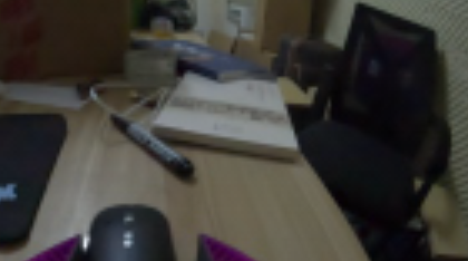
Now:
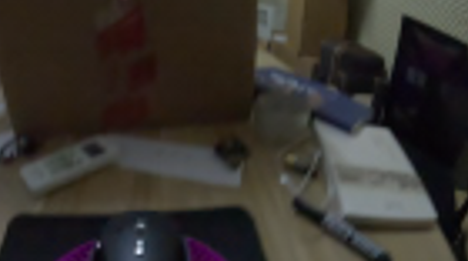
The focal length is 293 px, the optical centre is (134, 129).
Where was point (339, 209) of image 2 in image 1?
[152, 122]
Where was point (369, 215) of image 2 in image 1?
[181, 129]
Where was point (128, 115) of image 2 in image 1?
[24, 66]
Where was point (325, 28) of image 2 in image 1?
[288, 24]
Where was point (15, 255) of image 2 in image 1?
out of view
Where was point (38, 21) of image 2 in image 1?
out of view
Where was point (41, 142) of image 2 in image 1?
out of view
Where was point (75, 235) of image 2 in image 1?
out of view
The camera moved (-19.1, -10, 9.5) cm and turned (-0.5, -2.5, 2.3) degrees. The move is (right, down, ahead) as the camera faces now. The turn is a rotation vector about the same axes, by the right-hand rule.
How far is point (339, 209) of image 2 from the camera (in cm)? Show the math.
Same point in image 1: (152, 122)
Lens distortion: too large to triangulate
Depth by eye ≈ 25.8 cm
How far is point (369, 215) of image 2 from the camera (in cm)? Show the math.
Same point in image 1: (181, 129)
Lens distortion: too large to triangulate
Depth by eye ≈ 23.0 cm
